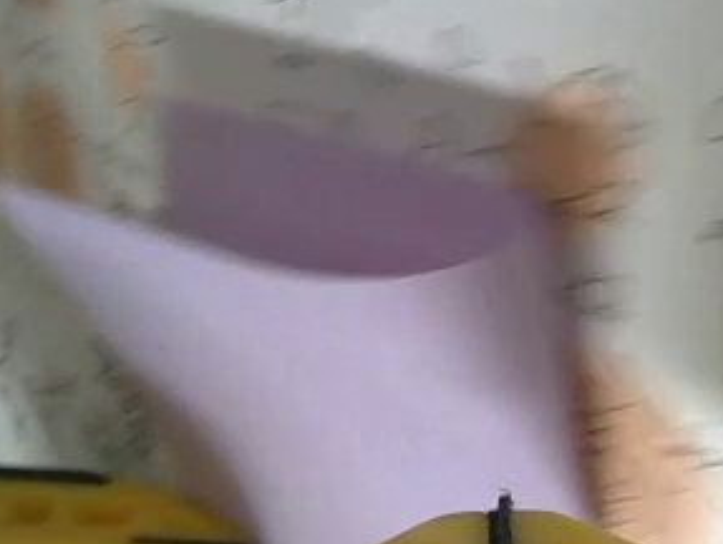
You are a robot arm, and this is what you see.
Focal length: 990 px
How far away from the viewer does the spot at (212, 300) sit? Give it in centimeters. Approximately 17.5 cm.
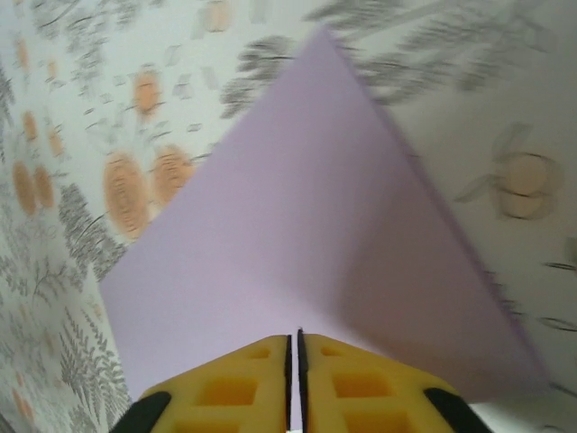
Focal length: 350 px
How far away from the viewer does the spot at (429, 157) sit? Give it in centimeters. Approximately 8.0 cm.
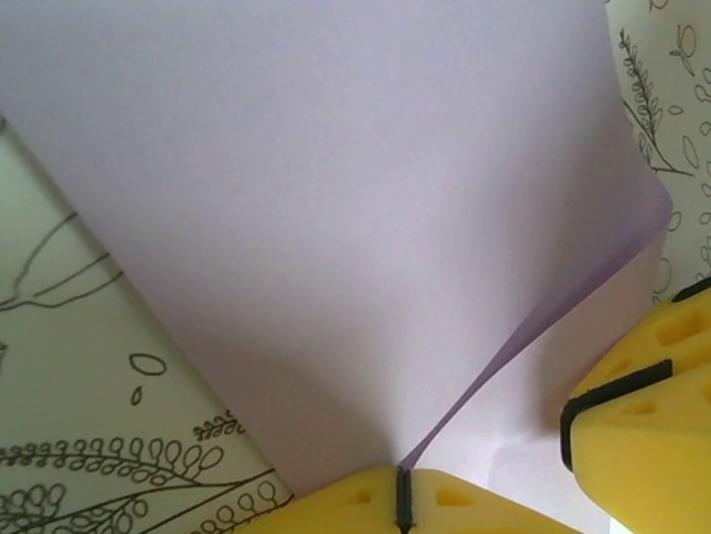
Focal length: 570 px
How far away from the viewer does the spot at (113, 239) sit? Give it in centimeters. Approximately 6.6 cm.
